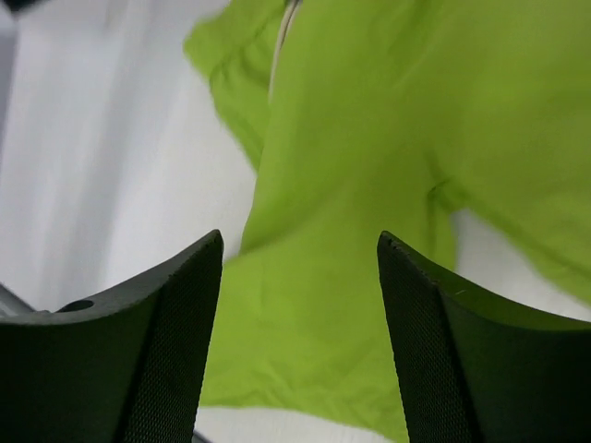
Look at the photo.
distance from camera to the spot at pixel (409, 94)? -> 11.4 inches
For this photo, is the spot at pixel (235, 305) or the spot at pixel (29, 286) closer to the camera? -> The spot at pixel (235, 305)
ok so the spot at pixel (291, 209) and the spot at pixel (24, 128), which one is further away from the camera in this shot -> The spot at pixel (24, 128)
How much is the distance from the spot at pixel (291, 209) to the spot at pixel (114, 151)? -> 10.4 inches
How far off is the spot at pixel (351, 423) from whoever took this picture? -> 11.9 inches
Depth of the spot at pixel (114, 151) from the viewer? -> 17.6 inches
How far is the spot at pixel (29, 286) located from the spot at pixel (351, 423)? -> 18.8 inches
